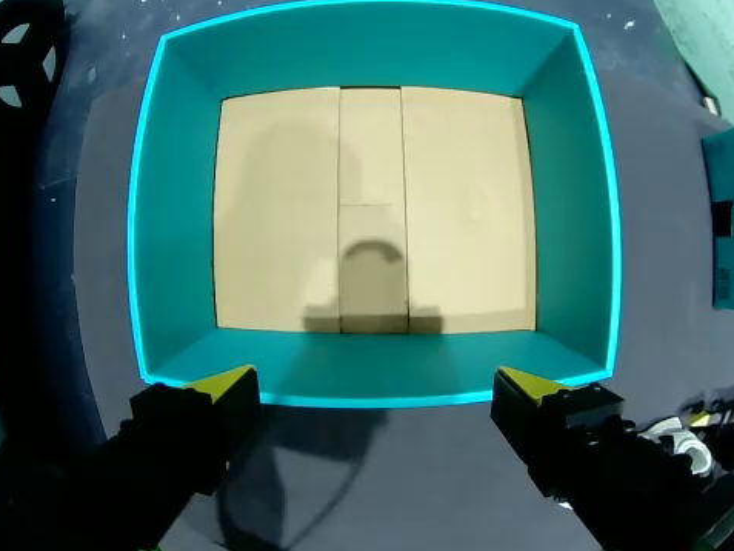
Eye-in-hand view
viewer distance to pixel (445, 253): 32.4cm.
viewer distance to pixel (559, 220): 26.7cm.
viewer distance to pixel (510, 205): 31.8cm.
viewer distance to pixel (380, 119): 31.6cm.
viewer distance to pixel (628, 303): 32.3cm.
